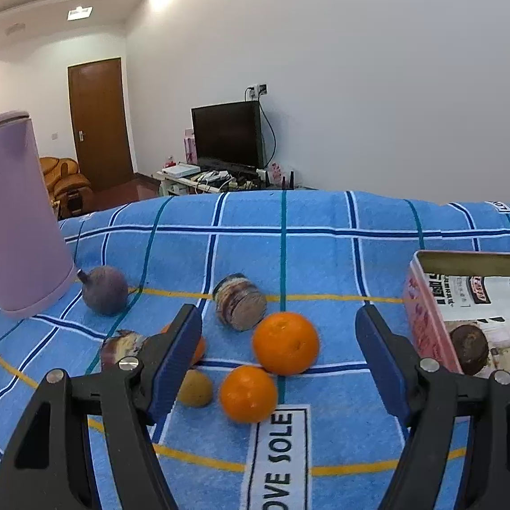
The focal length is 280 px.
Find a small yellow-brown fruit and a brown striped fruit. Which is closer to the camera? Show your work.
Small yellow-brown fruit: at (194, 387), depth ~ 15.0 cm
Brown striped fruit: at (238, 301), depth ~ 20.7 cm
Compare the depths: 15.0 < 20.7
Closer to the camera: small yellow-brown fruit
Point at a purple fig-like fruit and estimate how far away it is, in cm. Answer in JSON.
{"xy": [104, 289], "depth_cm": 21.8}
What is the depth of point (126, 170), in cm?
391.1
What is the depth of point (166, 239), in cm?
30.1
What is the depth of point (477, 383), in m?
0.061
